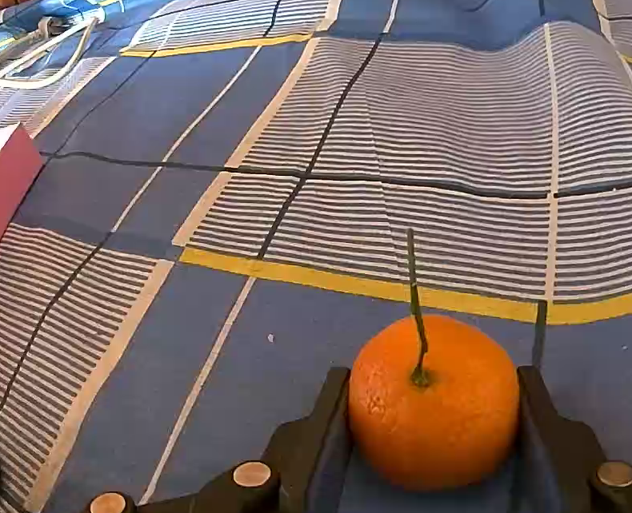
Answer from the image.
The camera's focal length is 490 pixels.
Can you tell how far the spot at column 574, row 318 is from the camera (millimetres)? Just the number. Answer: 121
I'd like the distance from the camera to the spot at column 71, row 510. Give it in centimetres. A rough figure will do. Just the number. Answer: 12
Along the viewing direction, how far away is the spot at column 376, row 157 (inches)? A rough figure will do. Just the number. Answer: 7
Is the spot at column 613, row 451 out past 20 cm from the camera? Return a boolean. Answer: False
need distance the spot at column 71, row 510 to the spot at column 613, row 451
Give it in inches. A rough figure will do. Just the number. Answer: 6
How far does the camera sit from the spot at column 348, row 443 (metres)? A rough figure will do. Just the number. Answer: 0.10
